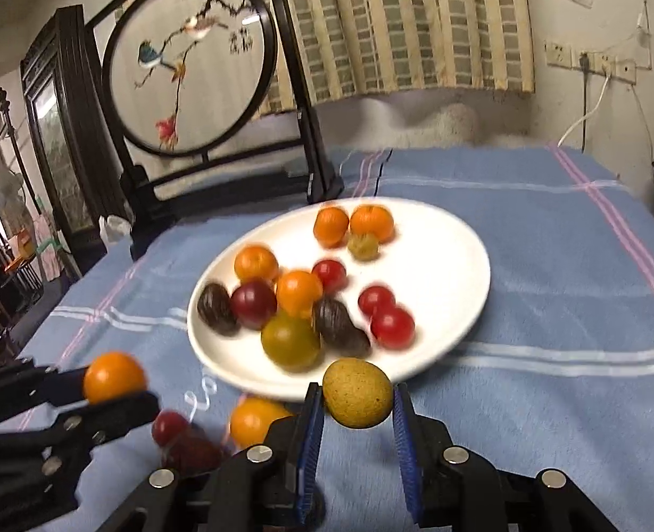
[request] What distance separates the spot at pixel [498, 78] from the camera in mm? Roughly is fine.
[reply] 715 millimetres, roughly.
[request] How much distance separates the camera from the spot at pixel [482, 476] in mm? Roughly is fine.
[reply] Depth: 61 millimetres.
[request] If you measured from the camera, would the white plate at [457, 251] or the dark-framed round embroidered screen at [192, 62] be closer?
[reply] The white plate, by the look of it.
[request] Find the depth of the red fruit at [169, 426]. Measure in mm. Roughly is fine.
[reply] Looks like 182 millimetres.
